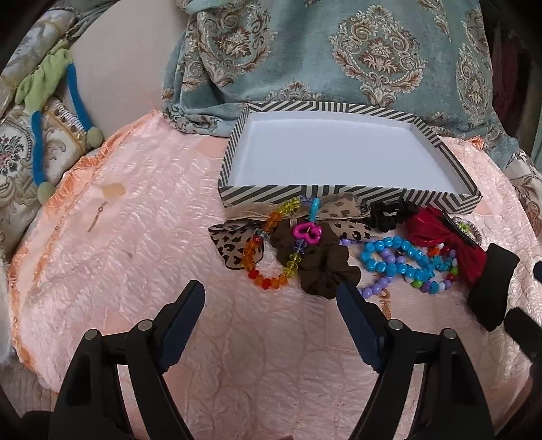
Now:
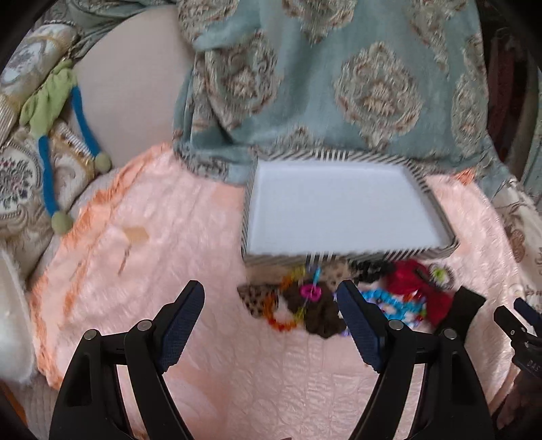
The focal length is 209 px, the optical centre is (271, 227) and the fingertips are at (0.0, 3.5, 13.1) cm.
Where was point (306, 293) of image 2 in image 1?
[301, 234]
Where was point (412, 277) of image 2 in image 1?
[437, 224]
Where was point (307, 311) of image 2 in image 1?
[303, 258]
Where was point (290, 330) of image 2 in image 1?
[278, 287]
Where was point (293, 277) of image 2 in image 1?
[282, 212]
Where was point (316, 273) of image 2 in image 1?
[313, 205]
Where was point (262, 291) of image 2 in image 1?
[242, 236]
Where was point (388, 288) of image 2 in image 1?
[408, 237]
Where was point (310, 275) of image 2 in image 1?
[307, 210]
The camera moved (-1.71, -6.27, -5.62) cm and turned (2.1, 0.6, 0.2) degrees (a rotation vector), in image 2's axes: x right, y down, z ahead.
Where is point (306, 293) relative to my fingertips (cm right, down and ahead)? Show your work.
Same point in image 1: (301, 234)
Lens distortion: too large to triangulate
Depth ≈ 22.3 cm
Right of the camera ≈ 4.0 cm
Down from the camera ≈ 7.5 cm
From the fingertips = (right, down, depth) - fingertips = (4.0, 7.5, 22.3) - (0.0, 3.5, 13.1) = (4.0, 4.0, 9.2) cm
Would closing now pinch that exact spot? no
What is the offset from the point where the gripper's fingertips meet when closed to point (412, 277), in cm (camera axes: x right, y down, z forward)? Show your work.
Same point in image 1: (437, 224)
Lens distortion: too large to triangulate
Depth ≈ 21.8 cm
Right of the camera ≈ 18.1 cm
Down from the camera ≈ 6.4 cm
From the fingertips = (right, down, depth) - fingertips = (18.1, 6.4, 21.8) - (0.0, 3.5, 13.1) = (18.1, 2.9, 8.7) cm
Would closing now pinch that exact spot? no
